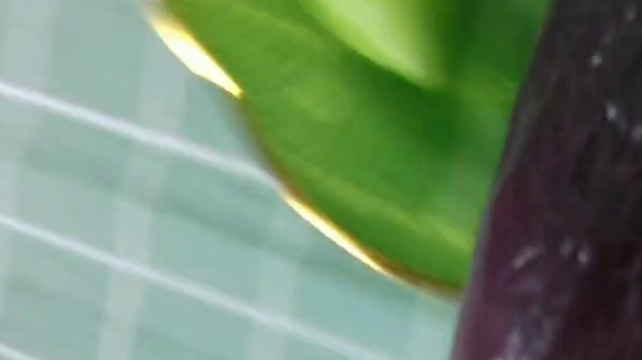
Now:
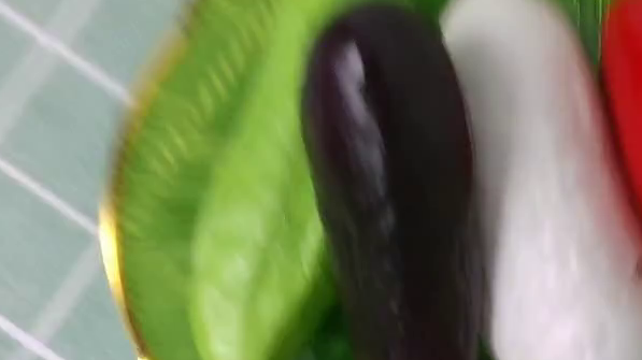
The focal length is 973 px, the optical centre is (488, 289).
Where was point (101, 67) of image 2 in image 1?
out of view
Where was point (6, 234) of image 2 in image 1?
[102, 49]
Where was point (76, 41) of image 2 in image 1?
out of view
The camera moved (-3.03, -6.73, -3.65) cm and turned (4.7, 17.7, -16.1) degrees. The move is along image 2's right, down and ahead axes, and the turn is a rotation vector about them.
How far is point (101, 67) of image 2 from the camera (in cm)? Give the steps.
Match in image 1: out of view, so can't triangulate
Estimated depth ≈ 26.8 cm
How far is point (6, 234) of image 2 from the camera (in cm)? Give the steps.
Match in image 1: (102, 49)
Lens distortion: small
With the camera's turn undone = (102, 49) rotated by (-4.7, -17.7, 16.1) degrees = (-197, -62)
Shift in y = -62 - 234 = -296 px
Pixels from centre = -62 - 289 = -351 px
Depth = (focal length × move down - pixels from centre × move ahead) / shift = (973 × (-6.73) - (-351) × (-3.65)) / (-296) = (-6548.29 - 1281.15) / (-296) = -7829.44 / (-296) = 26.5 cm
